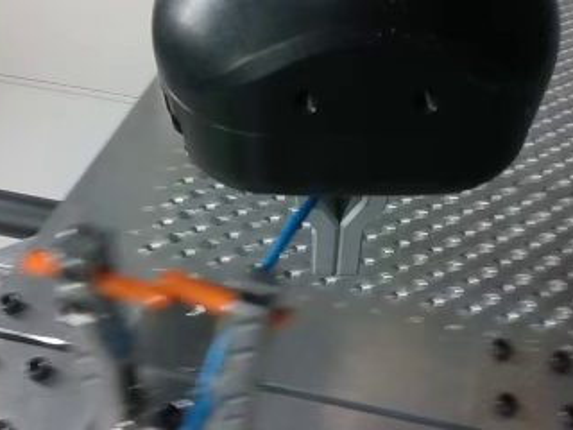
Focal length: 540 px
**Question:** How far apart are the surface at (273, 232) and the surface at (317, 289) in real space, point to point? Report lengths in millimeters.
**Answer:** 48mm.

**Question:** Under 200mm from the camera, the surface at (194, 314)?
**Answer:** No.

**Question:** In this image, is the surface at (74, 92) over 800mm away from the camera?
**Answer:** Yes.

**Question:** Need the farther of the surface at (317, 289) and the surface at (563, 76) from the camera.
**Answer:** The surface at (563, 76).

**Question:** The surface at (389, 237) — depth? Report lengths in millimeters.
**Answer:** 329mm.

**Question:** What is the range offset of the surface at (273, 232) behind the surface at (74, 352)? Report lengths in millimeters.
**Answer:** 70mm.

